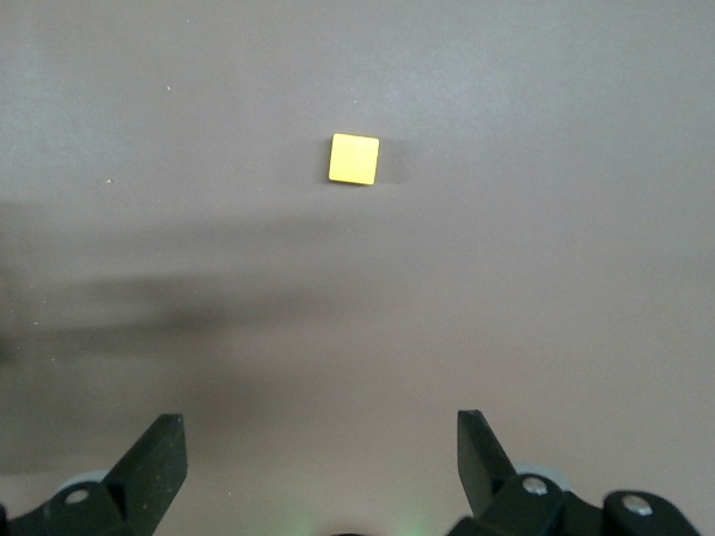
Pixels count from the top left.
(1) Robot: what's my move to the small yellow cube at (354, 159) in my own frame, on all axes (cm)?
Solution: right 1.7 centimetres, up 11.9 centimetres, forward 37.1 centimetres
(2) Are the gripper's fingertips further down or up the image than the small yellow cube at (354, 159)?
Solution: down
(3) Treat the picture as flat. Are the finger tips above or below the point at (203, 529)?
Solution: above
